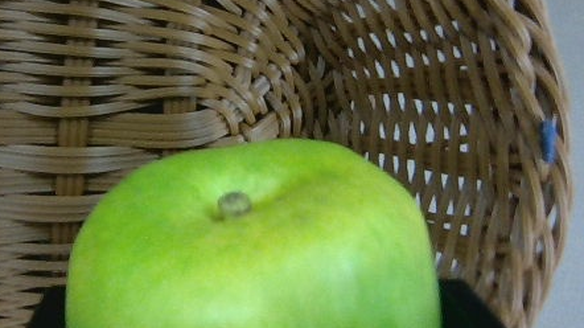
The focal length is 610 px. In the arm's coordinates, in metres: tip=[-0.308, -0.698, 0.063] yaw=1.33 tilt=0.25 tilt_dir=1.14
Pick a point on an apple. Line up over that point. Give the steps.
Apple: pixel (259, 269)
Spot straight below the gripper: (214, 238)
Error right in the picture ≈ -0.010 m (measured parallel to the ground, though from here the point appears right of the landing spot)
Error up in the picture ≈ 0.028 m (measured parallel to the ground, though from here the point appears below the landing spot)
Picture right, in the arm's axes = (cos(yaw), sin(yaw)) = (cos(1.33), sin(1.33)) = (0.238, 0.971)
Picture up, in the arm's axes = (-sin(yaw), cos(yaw)) = (-0.971, 0.238)
Move = error right * picture right + error up * picture up = -0.010 * (0.238, 0.971) + 0.028 * (-0.971, 0.238) = (-0.030, -0.003) m
Goal = tip + move = (-0.308, -0.698) + (-0.030, -0.003) = (-0.338, -0.701) m
Length of the move = sqrt((-0.030)^2 + (-0.003)^2) = 0.030 m
Lined up before the move (within 0.02 m)? 0.030 >= 0.02, so no
